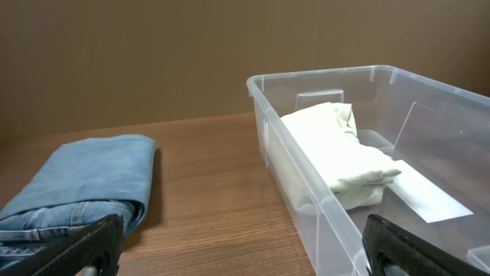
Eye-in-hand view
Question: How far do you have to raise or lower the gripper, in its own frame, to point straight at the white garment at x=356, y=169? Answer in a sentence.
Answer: In the gripper's frame, the vertical correction needed to align with the white garment at x=356, y=169 is 87 millimetres down.

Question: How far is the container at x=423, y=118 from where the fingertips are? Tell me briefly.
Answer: Distance from the fingertips to the container: 416 millimetres.

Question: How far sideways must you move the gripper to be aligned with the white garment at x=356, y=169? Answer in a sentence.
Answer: Taken left-right from the claw, the white garment is located 128 millimetres to the right.

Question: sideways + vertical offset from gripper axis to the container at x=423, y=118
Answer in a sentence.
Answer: To center the container at x=423, y=118 on the tool axis, the gripper moves 282 millimetres to the right and 72 millimetres down.

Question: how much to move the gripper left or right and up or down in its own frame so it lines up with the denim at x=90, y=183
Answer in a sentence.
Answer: To line the gripper up with the denim at x=90, y=183 in its own frame, it should move 210 millimetres to the left and 129 millimetres down.

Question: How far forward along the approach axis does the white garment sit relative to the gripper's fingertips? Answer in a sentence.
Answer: The approach-axis offset between the TCP and the white garment is 172 millimetres.

